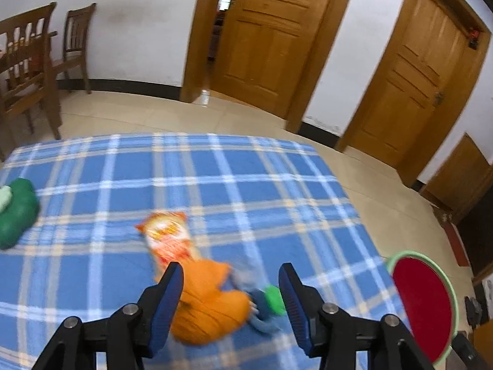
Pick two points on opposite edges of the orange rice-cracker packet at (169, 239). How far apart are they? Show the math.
Actual size ≈ 3.7 cm
Edges: (149, 248), (189, 232)
Size in pixels = √((189 − 149)² + (248 − 232)²) = 43 px
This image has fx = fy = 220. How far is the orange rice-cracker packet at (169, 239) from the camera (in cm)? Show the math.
Depth = focal length × actual size / size in pixels = 220 × 3.7 / 43 = 18.9 cm
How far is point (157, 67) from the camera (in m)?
1.380
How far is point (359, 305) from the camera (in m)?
0.190
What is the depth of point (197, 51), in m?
1.256
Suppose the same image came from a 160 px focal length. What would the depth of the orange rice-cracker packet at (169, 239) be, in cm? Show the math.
Depth = focal length × actual size / size in pixels = 160 × 3.7 / 43 = 13.8 cm
